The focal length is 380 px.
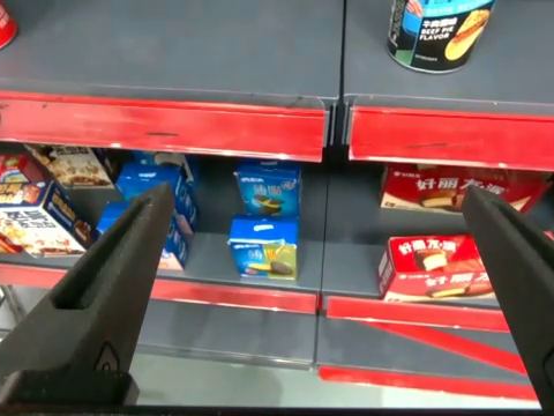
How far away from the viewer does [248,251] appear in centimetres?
58.3

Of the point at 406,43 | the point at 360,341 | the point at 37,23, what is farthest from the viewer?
the point at 360,341

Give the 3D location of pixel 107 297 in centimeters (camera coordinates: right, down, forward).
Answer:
(-3.6, 1.9, 8.2)

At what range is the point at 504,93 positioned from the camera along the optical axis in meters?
0.265

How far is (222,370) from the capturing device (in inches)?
43.30

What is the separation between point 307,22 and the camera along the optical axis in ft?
1.082

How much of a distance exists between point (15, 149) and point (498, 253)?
0.837 meters

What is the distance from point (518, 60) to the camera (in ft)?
0.928

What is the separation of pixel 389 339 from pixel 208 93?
35.07 inches

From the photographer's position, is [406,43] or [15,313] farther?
[15,313]

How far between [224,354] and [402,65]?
2.887 feet

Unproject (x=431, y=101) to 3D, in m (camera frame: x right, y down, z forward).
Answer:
(0.112, -0.077, 0.268)

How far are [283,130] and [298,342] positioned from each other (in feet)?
2.708

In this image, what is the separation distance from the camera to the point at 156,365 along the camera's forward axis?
3.588ft

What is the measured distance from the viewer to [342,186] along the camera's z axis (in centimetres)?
76.3

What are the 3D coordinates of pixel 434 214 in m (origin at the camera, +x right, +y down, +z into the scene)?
(0.304, 0.012, 0.713)

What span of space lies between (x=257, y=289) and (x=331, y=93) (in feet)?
1.514

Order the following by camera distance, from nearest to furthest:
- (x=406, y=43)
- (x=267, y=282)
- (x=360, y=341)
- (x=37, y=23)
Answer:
(x=406, y=43) → (x=37, y=23) → (x=267, y=282) → (x=360, y=341)

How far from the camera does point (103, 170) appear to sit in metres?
0.728

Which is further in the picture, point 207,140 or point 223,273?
point 223,273

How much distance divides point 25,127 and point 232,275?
1.408ft

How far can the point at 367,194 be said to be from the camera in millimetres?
748

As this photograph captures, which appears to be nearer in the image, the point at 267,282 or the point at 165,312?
the point at 267,282
